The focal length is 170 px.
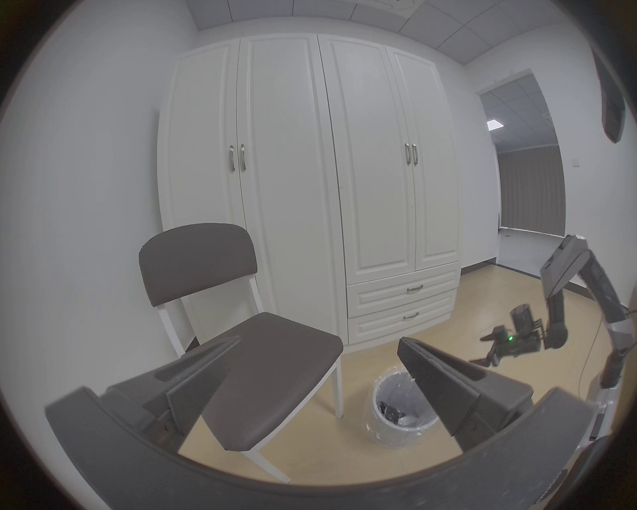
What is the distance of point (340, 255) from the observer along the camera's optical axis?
76.2 centimetres

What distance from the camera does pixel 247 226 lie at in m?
0.667

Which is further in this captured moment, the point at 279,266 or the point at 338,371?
the point at 279,266

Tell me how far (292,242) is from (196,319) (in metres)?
0.608

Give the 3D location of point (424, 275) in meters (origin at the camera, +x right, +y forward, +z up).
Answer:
(0.590, 0.864, -0.111)

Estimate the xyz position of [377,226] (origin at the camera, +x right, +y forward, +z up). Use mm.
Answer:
(272, 763, 136)

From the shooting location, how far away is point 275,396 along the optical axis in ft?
0.936

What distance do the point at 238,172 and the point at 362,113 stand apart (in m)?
0.612

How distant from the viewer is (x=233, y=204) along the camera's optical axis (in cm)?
63.8

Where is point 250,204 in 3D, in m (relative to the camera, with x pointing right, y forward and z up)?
(-0.275, 0.650, 0.207)

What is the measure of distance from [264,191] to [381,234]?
0.547 metres

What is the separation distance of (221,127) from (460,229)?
1363 mm

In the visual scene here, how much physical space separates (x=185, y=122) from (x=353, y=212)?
860 millimetres

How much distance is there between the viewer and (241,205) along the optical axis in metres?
0.644

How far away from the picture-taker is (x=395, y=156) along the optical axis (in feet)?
2.309

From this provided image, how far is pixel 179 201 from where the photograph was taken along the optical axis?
590 millimetres

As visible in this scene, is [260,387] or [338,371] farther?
[338,371]

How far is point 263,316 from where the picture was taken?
1.997 ft

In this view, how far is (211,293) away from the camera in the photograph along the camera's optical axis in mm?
686

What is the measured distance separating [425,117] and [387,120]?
272mm

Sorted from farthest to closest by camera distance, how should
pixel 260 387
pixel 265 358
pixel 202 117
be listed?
1. pixel 202 117
2. pixel 265 358
3. pixel 260 387

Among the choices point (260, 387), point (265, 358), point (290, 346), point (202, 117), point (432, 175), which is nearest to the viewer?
point (260, 387)

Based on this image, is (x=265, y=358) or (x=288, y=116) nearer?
(x=265, y=358)
